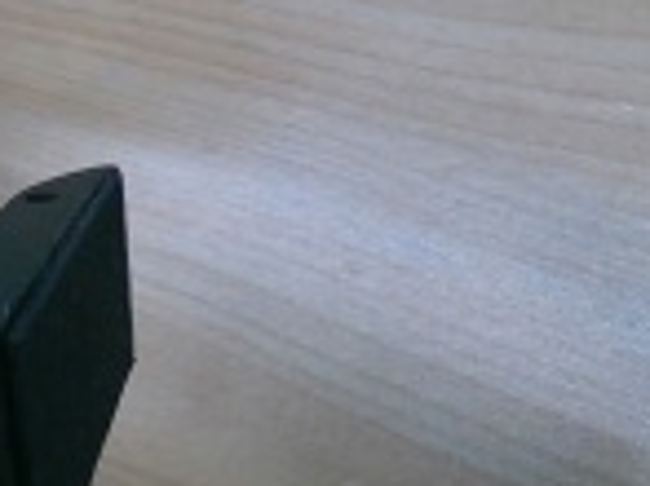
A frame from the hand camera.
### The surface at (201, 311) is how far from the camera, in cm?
~13.8 cm

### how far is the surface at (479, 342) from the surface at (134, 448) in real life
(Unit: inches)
~1.9 in

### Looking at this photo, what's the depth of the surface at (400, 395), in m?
~0.130 m

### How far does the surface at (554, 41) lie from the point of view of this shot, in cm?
~15.2 cm

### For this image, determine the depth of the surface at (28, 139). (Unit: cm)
~15.4 cm

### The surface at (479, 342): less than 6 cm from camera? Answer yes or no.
no

